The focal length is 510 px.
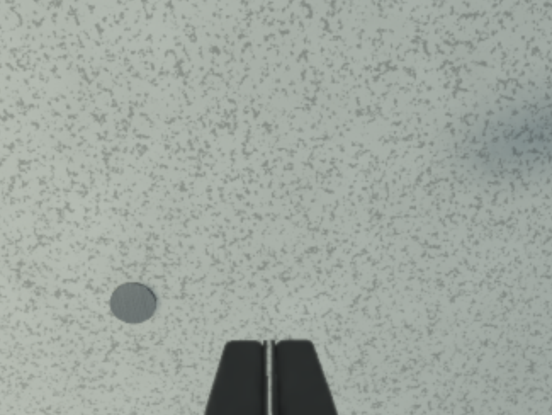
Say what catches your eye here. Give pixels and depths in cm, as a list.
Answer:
- coin (133,303): 23.9 cm

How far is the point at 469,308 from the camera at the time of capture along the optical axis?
0.840 feet

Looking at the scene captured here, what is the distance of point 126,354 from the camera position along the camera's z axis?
25.1cm

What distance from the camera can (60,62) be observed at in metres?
0.202

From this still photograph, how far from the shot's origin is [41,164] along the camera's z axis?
0.216 metres

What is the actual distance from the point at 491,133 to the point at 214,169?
0.122 meters

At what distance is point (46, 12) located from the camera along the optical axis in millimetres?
195

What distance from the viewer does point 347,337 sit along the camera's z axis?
25.7cm

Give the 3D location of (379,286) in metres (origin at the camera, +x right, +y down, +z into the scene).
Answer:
(0.050, 0.038, 0.248)

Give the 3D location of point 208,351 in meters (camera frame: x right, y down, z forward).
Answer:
(-0.034, 0.071, 0.254)

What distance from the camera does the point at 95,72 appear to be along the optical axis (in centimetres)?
20.4

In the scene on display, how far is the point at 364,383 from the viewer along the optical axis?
0.877 ft
